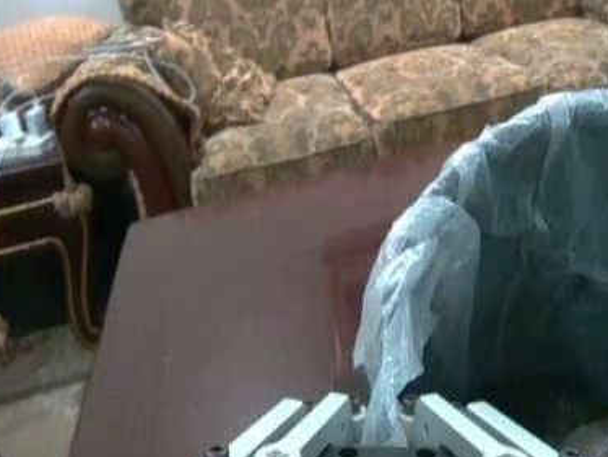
What's the distance from my viewpoint to point <288, 109>? Round it. Write numbers in words.
Six feet.

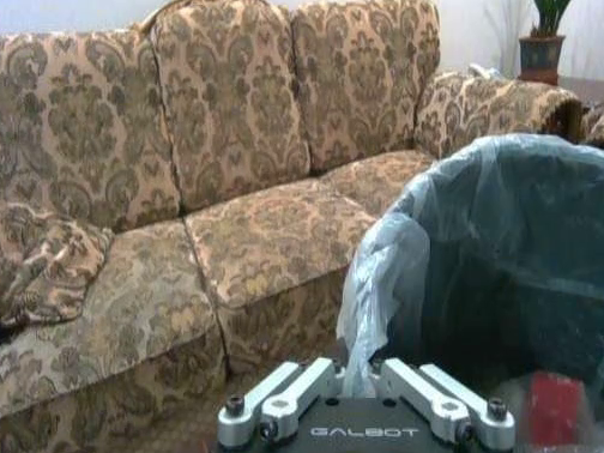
What's the distance from my viewpoint to point <49, 181>? Round it. Write numbers in words.
Four feet.

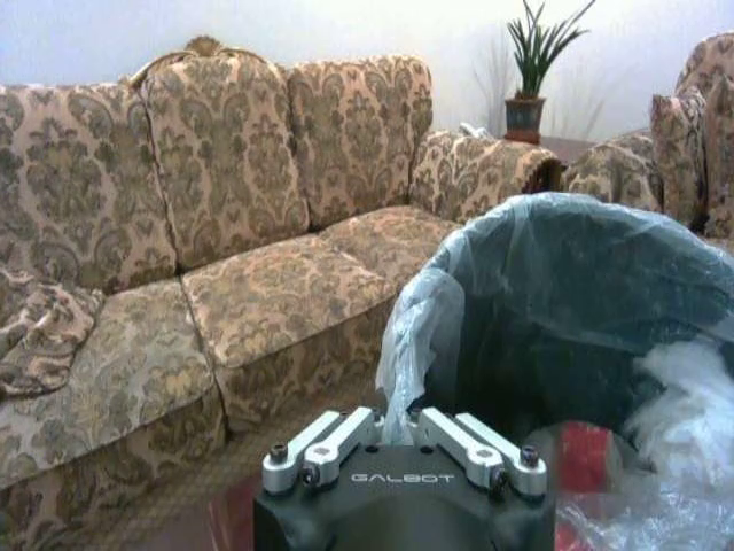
What's the distance from my viewpoint to point <703, 186>? Round it. Write numbers in words.
Four feet.

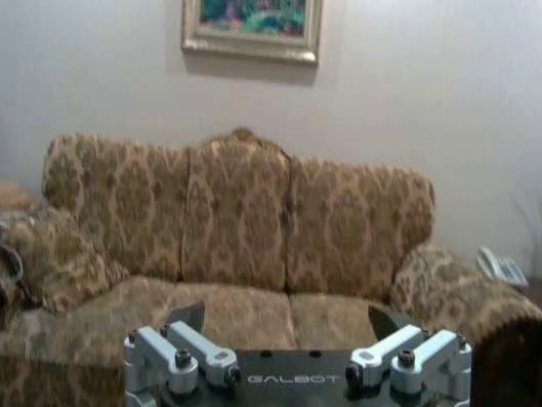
What's the distance from my viewpoint to point <264, 324>? Round it. Write numbers in words.
Four feet.

